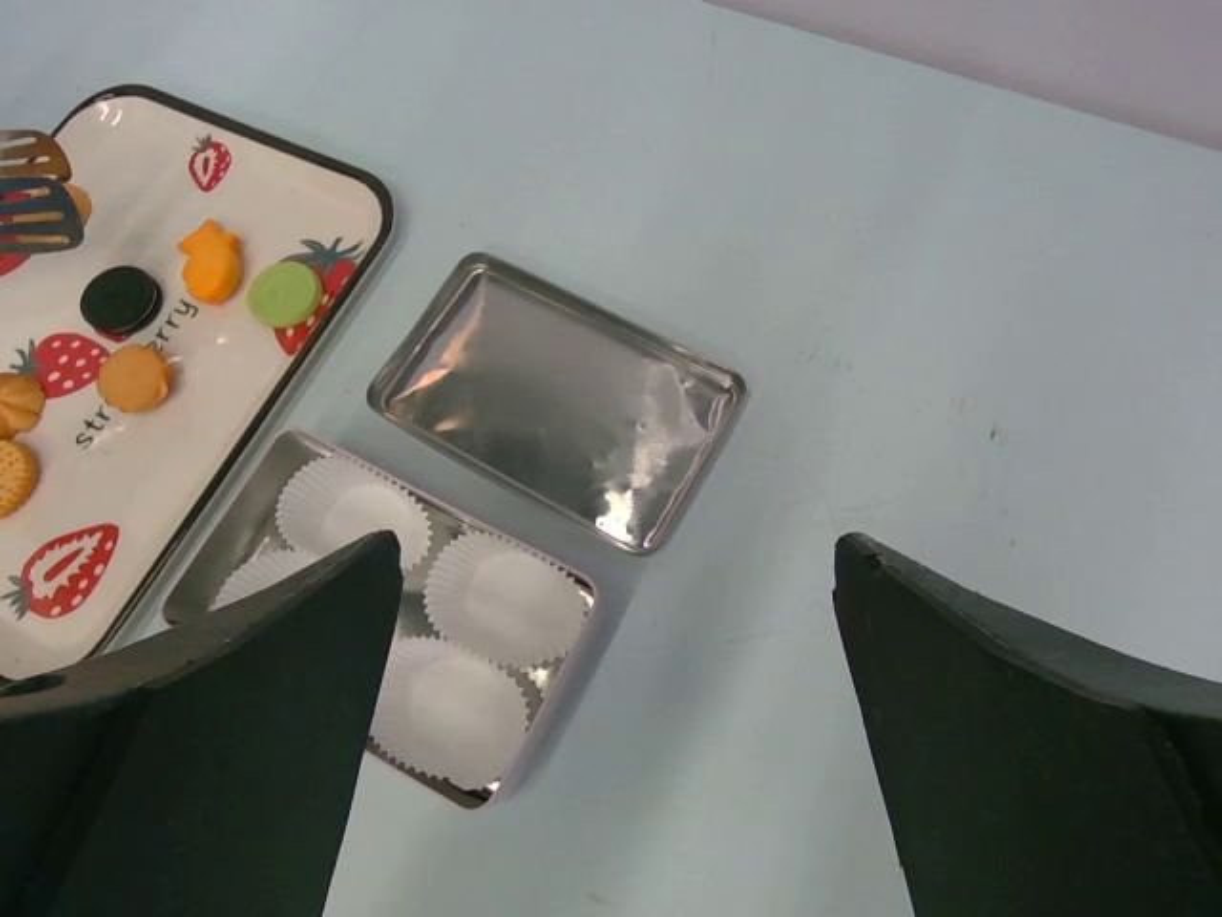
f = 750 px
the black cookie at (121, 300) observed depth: 461 millimeters.
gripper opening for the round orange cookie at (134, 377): 43 millimeters.
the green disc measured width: 44 millimeters.
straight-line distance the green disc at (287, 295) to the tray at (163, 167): 154 millimeters.
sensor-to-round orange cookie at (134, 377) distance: 435 millimeters.
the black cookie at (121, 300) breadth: 51 millimeters.
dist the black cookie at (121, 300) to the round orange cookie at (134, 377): 62 millimeters.
